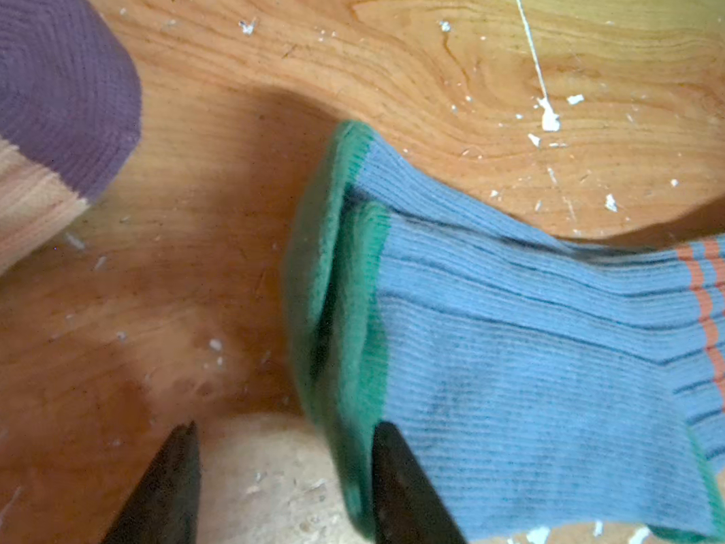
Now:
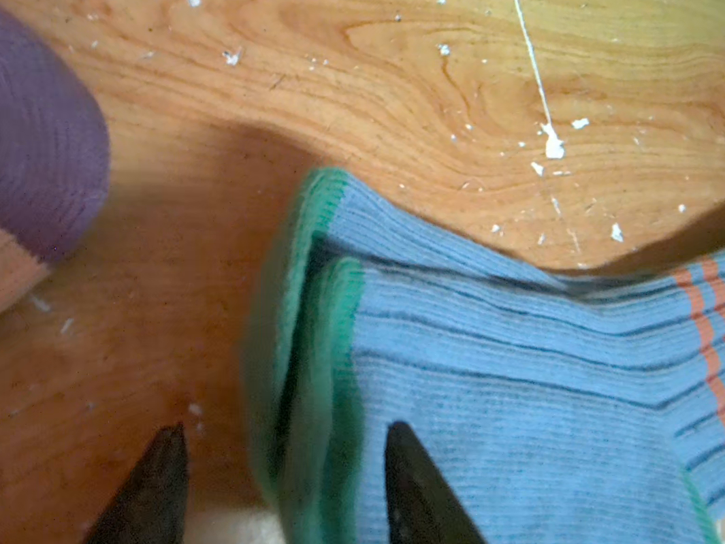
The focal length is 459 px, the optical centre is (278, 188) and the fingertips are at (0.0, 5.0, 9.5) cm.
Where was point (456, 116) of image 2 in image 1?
[456, 88]
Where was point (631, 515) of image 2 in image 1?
[634, 455]
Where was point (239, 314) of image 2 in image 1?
[258, 259]
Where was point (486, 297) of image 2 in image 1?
[498, 252]
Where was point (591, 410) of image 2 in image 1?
[597, 360]
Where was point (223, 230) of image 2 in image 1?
[241, 184]
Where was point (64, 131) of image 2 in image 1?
[103, 78]
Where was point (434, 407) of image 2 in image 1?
[451, 346]
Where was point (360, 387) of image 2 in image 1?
[384, 323]
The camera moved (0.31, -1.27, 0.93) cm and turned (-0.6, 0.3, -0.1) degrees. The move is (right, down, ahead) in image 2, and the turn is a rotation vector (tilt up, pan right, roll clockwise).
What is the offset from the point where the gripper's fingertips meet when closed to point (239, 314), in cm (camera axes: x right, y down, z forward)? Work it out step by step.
Same point in image 1: (258, 259)
Lens distortion: small
With the camera's turn undone = (258, 259) rotated by (0.6, -0.3, 0.1) degrees = (256, 254)
Parallax in y = 254 − 314 = -60 px
Pixels from centre = 254 − 188 = 66 px
Depth = (focal length × move down − pixels from centre × move ahead) ÷ parallax = (459 × (-1.27) − 66 × 0.93) ÷ (-60) = (-582.93 − 61.38) ÷ (-60) = -644.31 ÷ (-60) = 10.7 cm
Right of the camera = (x − centre x) × depth ÷ focal length = (239 − 278) × 10.7 ÷ 459 = -0.9 cm
Down from the camera = (y − centre y) × depth ÷ focal length = (314 − 188) × 10.7 ÷ 459 = 2.9 cm
Offset = (right, down, depth) − fingertips = (-0.9, 2.9, 10.7) − (0.0, 5.0, 9.5) = (-0.9, -2.1, 1.2) cm
If I closed now, would that point be between the fingertips? no
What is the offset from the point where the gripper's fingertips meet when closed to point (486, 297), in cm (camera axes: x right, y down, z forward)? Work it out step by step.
Same point in image 1: (498, 252)
Lens distortion: small
With the camera's turn undone = (498, 252) rotated by (0.6, -0.3, 0.1) degrees = (495, 247)
Parallax in y = 247 − 297 = -50 px
Pixels from centre = 247 − 188 = 59 px
Depth = (focal length × move down − pixels from centre × move ahead) ÷ parallax = (459 × (-1.27) − 59 × 0.93) ÷ (-50) = (-582.93 − 54.87) ÷ (-50) = -637.8 ÷ (-50) = 12.8 cm
Right of the camera = (x − centre x) × depth ÷ focal length = (486 − 278) × 12.8 ÷ 459 = 5.8 cm
Down from the camera = (y − centre y) × depth ÷ focal length = (297 − 188) × 12.8 ÷ 459 = 3.0 cm
Offset = (right, down, depth) − fingertips = (5.8, 3.0, 12.8) − (0.0, 5.0, 9.5) = (5.8, -2.0, 3.3) cm
If I closed now, would that point be between the fingertips? no
